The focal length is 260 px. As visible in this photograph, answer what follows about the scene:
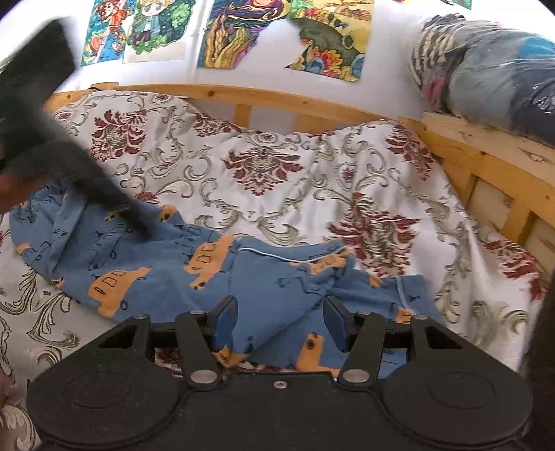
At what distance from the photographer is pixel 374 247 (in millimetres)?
349

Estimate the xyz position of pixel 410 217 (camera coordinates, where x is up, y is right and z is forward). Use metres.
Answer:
(0.031, 0.206, 0.375)

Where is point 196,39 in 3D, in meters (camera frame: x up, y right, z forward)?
(0.662, -0.284, 0.646)

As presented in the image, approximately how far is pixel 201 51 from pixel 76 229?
2.372 feet

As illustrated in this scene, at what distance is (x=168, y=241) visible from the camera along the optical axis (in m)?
0.302

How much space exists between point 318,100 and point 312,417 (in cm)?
79.5

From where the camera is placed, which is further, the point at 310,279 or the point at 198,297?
the point at 310,279

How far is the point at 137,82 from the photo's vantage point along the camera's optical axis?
27.95 inches

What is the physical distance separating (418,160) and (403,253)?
0.328m

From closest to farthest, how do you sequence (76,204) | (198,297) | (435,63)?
(198,297) < (76,204) < (435,63)

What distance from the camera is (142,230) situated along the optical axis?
29.6 cm

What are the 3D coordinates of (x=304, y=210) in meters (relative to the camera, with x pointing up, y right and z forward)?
(0.044, 0.038, 0.427)

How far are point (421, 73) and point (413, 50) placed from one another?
0.088 metres

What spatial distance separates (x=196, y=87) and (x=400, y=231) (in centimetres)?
71.5

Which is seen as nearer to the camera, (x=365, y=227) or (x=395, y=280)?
(x=395, y=280)

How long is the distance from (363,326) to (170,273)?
224 mm

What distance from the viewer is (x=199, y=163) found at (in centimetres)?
47.7

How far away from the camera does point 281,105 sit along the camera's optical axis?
70.8cm

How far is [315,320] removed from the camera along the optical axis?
0.719 ft

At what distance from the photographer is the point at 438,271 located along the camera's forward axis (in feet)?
0.862

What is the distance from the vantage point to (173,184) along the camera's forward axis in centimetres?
44.7

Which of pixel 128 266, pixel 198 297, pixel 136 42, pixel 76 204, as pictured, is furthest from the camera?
pixel 136 42

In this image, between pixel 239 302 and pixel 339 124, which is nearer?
pixel 239 302
